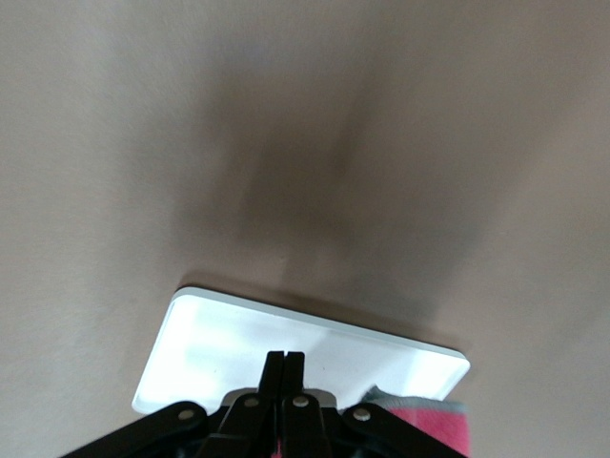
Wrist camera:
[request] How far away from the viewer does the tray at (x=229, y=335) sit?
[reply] 24.1 centimetres
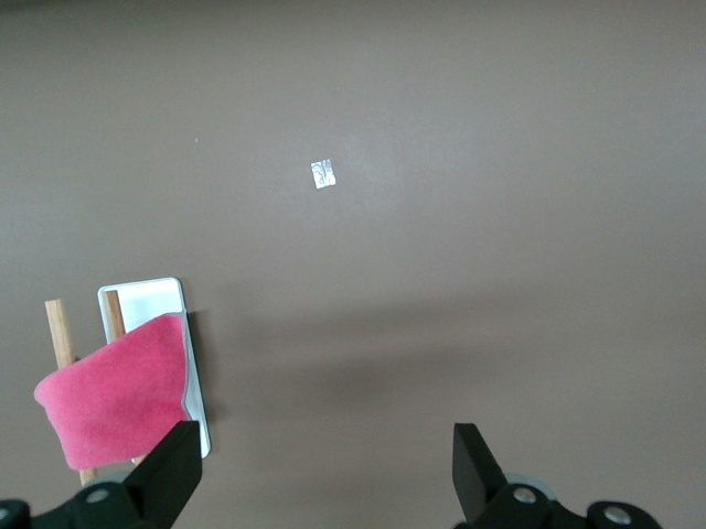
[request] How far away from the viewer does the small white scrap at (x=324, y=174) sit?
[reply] 52.6 centimetres
